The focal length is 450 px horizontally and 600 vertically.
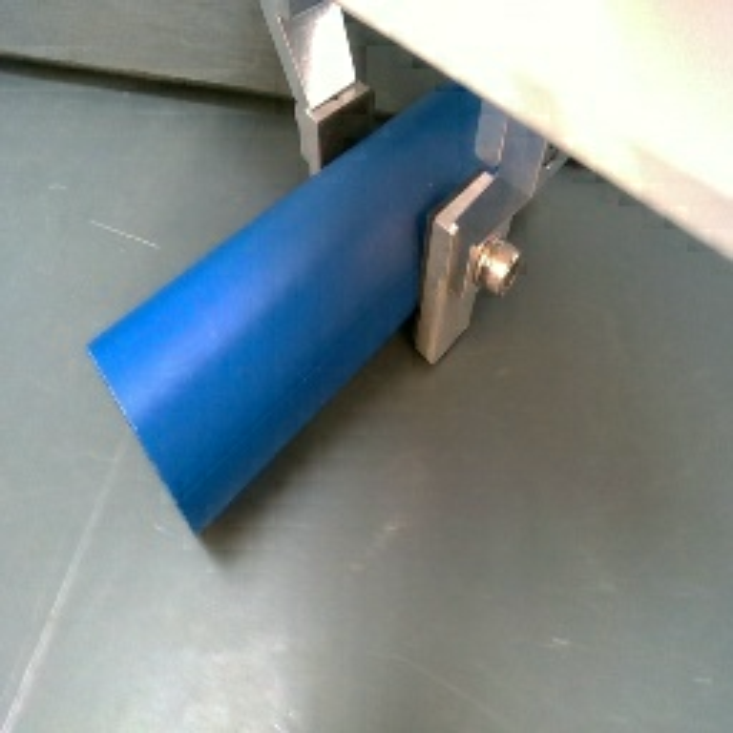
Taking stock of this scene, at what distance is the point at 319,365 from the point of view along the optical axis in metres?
0.12

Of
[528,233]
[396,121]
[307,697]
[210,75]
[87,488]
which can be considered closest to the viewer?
[307,697]

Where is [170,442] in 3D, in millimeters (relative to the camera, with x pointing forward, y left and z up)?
(97, 41, -12)

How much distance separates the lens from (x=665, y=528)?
11.7 cm

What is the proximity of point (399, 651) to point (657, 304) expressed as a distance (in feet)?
0.41

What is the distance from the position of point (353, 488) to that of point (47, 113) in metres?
0.19

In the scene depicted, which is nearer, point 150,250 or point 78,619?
point 78,619

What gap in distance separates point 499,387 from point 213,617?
92 millimetres

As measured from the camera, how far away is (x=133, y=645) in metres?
0.10

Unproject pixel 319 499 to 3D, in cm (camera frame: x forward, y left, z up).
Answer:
(11.9, 1.0, -2.6)

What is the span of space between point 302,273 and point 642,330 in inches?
4.50

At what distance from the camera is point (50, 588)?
107 millimetres

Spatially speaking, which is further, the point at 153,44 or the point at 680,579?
the point at 153,44

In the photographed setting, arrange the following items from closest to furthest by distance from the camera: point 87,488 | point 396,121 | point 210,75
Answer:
point 87,488 → point 396,121 → point 210,75

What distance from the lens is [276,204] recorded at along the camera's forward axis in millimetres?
127

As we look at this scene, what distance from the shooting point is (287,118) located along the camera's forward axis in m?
0.20

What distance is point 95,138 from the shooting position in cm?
18.9

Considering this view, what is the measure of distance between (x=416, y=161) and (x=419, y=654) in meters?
0.10

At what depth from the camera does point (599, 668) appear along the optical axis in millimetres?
102

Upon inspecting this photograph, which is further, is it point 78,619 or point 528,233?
point 528,233

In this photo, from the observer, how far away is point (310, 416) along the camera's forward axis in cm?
13.0

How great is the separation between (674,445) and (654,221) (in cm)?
7.9

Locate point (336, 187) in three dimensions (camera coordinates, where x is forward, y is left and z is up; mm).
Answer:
(129, 6, 39)
